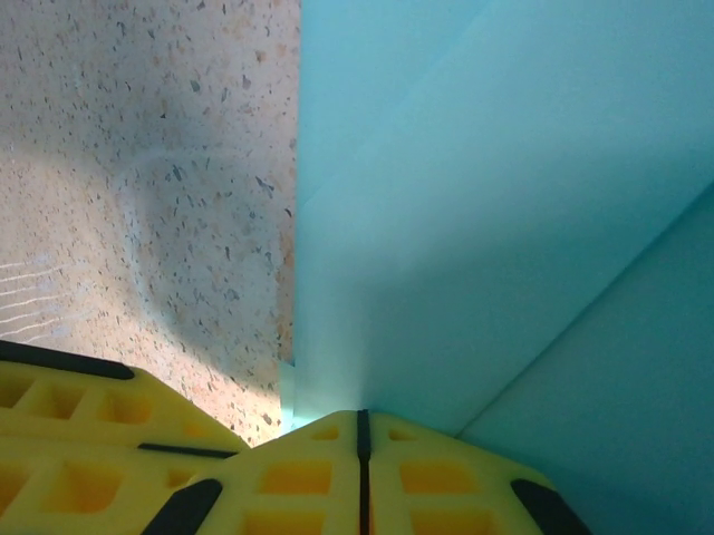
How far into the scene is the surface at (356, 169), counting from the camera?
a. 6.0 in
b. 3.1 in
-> b. 3.1 in
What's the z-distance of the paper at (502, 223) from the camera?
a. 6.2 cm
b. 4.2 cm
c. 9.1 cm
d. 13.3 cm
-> a. 6.2 cm
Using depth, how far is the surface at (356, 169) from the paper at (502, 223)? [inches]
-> 1.1 in
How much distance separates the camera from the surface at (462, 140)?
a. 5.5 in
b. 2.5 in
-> b. 2.5 in
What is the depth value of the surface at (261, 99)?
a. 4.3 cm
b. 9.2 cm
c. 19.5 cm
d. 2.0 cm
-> b. 9.2 cm
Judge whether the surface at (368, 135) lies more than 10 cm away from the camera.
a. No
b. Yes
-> a. No
